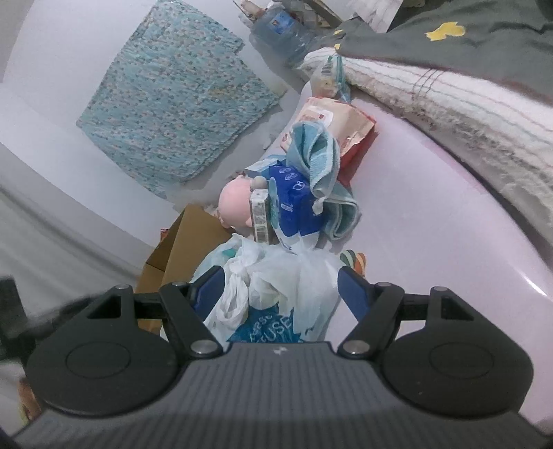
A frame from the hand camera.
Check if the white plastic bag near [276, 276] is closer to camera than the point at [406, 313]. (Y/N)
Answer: N
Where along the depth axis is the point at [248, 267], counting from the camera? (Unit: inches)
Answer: approximately 10.4 in
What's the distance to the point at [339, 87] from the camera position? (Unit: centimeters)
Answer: approximately 35.7 cm
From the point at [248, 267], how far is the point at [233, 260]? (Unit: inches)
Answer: approximately 1.0 in
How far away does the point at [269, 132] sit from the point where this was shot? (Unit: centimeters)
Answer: approximately 188.2 cm
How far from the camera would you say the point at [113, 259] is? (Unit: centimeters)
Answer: approximately 156.8 cm
